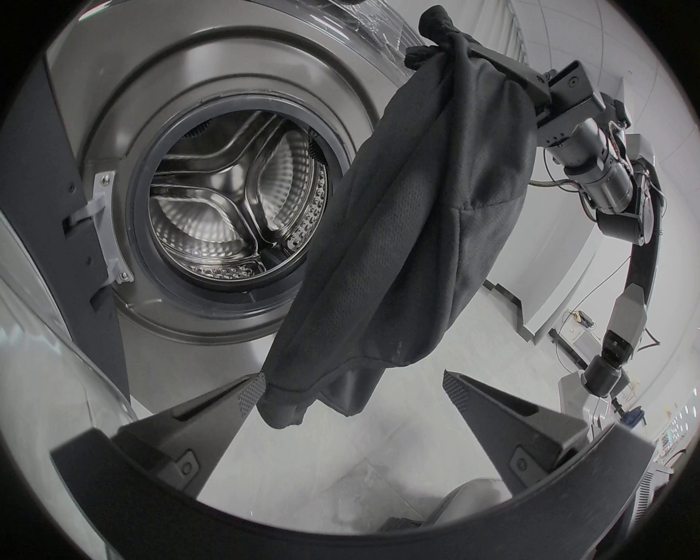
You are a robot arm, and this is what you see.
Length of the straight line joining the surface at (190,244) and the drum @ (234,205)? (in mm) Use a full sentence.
The distance separating the surface at (190,244) and the drum @ (234,205) is roughly 161mm.

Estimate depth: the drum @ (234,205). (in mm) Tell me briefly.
The drum @ (234,205) has a depth from the camera of 453mm.

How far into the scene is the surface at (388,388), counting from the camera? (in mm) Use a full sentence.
The range from the camera to the surface at (388,388) is 631mm.

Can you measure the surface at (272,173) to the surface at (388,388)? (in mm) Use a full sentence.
The distance separating the surface at (272,173) and the surface at (388,388) is roughly 801mm.

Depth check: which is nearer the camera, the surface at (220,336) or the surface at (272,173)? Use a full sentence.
In the comparison between the surface at (220,336) and the surface at (272,173), the closer to the camera is the surface at (220,336).

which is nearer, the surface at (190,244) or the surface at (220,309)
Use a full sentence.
Of the surface at (190,244) and the surface at (220,309), the one in front from the camera's view is the surface at (220,309).

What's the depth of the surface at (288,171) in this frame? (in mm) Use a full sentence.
In camera coordinates, the surface at (288,171) has a depth of 501mm.

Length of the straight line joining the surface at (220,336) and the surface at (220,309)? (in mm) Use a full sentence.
The segment joining the surface at (220,336) and the surface at (220,309) has a length of 66mm.

